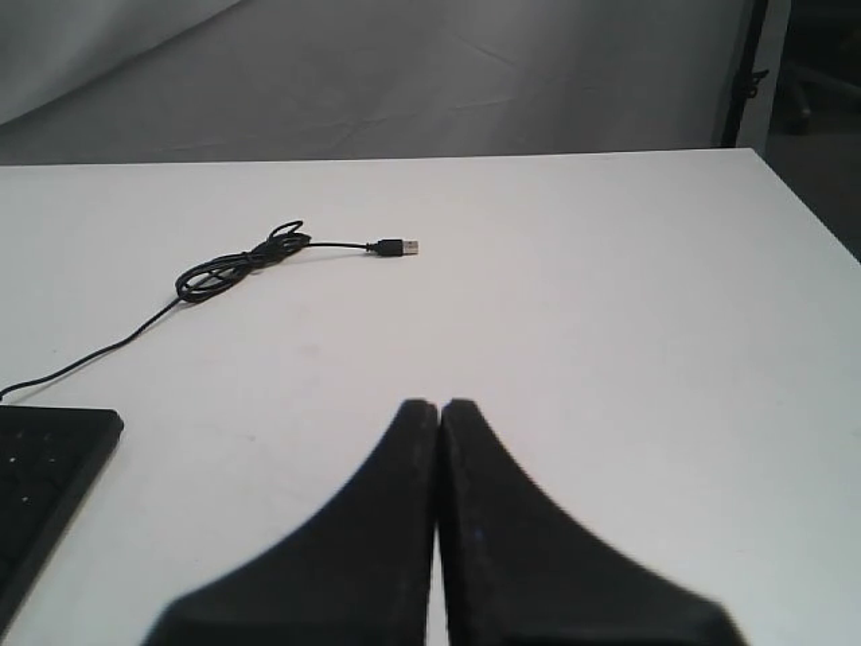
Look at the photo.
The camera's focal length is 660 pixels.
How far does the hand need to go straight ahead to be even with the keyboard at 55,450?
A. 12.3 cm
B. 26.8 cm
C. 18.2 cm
C

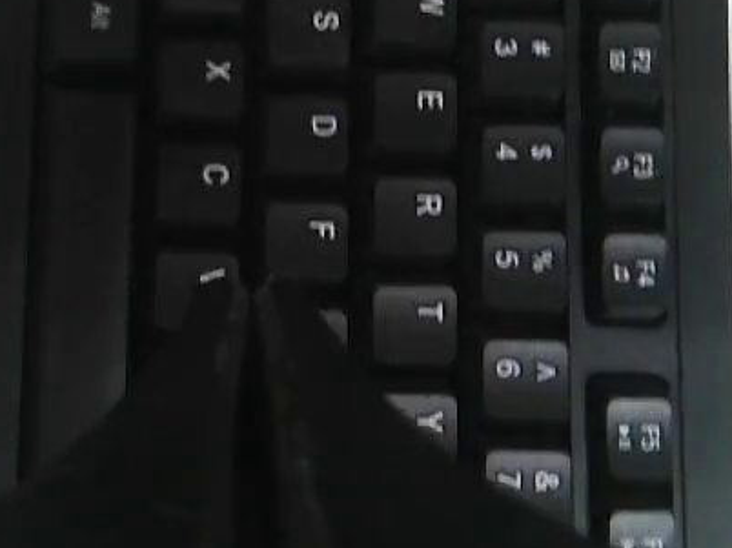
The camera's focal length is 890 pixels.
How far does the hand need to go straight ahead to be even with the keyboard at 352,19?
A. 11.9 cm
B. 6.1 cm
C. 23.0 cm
B

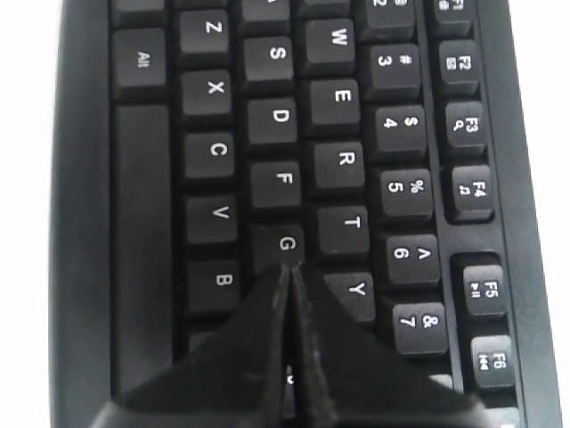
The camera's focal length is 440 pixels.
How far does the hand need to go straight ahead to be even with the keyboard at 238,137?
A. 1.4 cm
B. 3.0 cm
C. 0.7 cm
B

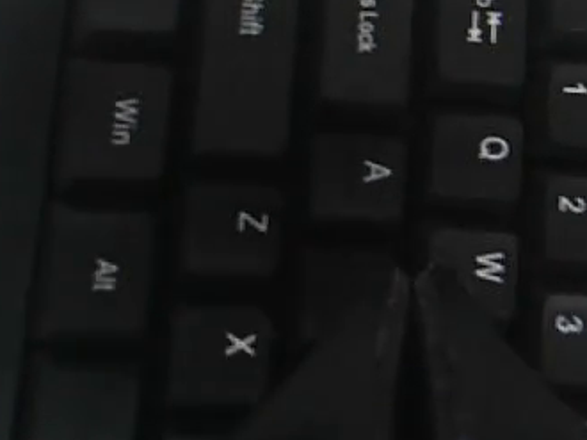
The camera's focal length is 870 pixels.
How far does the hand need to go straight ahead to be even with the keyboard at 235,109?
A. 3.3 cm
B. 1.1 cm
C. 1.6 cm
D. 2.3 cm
A

